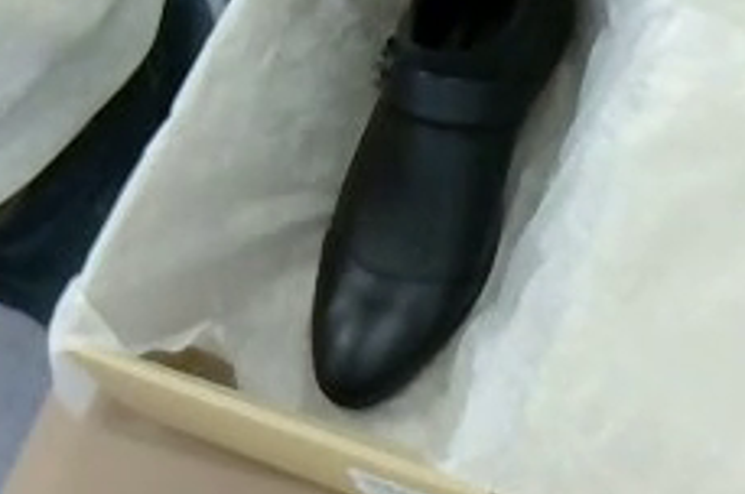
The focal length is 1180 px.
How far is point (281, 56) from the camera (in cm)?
59.3
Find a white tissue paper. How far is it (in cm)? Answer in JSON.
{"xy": [740, 333], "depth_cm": 47.0}
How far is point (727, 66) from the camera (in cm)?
50.3
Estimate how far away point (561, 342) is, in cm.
44.8
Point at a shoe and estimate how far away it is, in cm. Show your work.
Position in the image: (479, 43)
Edges: (366, 130), (505, 178)
Size in the image = sqrt((505 - 366)^2 + (178 - 130)^2) = 147 px
Physical size ≈ 7.3 cm
Distance = focal length * physical size / size in the image = 1180 * 7.3 / 147 = 58.6 cm
